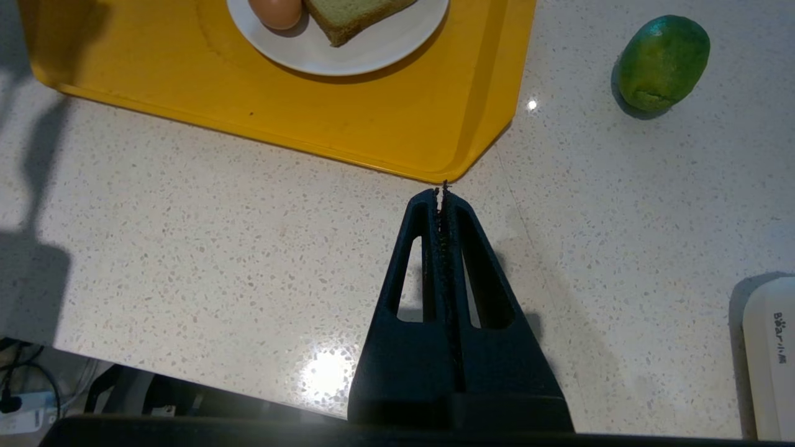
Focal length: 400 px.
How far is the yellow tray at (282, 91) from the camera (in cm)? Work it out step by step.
Actual span ≈ 37.0 cm
Edges: (60, 91), (518, 91)
Apparent span = 518 − 60 = 458 px
Distance from the camera = focal length × actual span ÷ apparent span = 400 × 37.0 ÷ 458 = 32.3 cm
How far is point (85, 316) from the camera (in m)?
0.300
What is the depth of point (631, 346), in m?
0.305
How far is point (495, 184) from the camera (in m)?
0.334
